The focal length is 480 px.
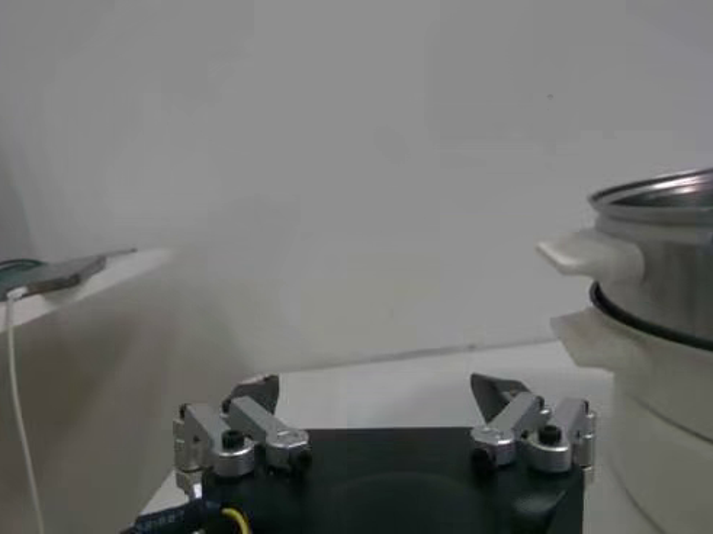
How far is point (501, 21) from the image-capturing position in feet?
1.974

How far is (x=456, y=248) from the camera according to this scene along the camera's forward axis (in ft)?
2.164

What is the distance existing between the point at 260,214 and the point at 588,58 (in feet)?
1.533

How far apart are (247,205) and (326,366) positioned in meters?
0.260

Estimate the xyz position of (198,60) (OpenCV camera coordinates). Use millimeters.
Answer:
(-213, -277, 640)

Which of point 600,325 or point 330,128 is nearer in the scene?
point 600,325

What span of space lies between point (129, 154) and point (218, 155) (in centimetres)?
13.0

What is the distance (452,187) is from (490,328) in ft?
0.669

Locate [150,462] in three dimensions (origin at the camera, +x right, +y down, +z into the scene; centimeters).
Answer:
(-33.5, 31.7, 76.2)

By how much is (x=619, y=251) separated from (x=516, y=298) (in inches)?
15.48

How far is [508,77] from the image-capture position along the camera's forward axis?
2.010 ft

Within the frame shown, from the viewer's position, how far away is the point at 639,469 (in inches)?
12.18

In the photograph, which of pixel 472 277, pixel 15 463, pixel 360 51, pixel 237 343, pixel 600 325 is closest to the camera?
pixel 600 325

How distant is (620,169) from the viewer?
622 mm

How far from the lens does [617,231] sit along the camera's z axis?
0.963 ft

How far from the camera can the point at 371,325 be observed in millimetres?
691

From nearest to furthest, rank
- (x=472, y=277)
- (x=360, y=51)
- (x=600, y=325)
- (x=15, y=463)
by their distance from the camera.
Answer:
(x=600, y=325) < (x=360, y=51) < (x=472, y=277) < (x=15, y=463)

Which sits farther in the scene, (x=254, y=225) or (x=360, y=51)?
(x=254, y=225)

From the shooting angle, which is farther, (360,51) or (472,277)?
(472,277)

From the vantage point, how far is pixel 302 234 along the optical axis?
2.207 ft

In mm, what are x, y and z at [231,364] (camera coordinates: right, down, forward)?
(-190, 148, 720)

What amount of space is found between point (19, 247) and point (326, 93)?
516 mm

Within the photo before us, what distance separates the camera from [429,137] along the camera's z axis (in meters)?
0.634
